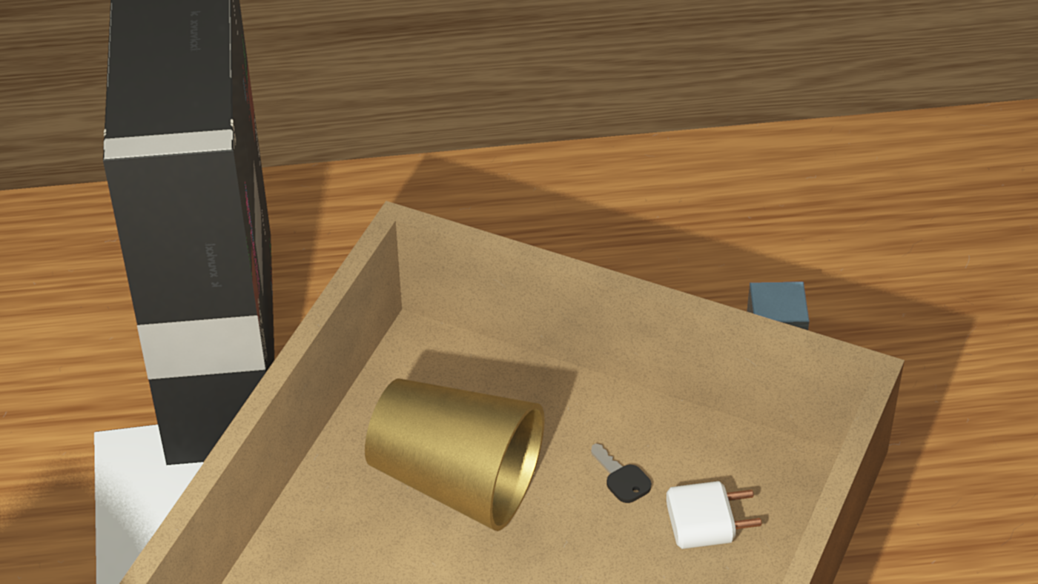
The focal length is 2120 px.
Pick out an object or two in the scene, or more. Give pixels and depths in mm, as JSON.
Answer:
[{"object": "key", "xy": [623, 477], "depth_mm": 1137}, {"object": "plug", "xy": [705, 514], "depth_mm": 1103}]

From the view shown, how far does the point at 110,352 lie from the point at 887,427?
43.9 cm

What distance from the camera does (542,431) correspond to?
1.13 meters

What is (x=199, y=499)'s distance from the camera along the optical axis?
1042 mm

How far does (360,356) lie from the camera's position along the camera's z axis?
118.8cm

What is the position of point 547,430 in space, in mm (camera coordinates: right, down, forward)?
(16, 76, 1164)

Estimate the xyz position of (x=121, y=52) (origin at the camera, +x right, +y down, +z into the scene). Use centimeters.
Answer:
(-19.4, -11.7, 103.9)

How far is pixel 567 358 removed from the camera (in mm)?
1196

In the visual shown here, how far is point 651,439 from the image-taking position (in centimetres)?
115.9

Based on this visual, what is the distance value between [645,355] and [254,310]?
0.741ft

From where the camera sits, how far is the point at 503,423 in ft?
3.54

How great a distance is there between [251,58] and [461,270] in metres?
1.58

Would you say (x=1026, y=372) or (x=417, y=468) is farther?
(x=1026, y=372)

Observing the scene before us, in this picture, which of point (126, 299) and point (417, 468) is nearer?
point (417, 468)

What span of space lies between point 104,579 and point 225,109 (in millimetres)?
263

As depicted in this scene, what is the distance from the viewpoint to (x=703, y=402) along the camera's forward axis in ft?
3.85

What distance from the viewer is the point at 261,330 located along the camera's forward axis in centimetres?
109.7

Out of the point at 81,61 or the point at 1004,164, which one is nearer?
the point at 1004,164
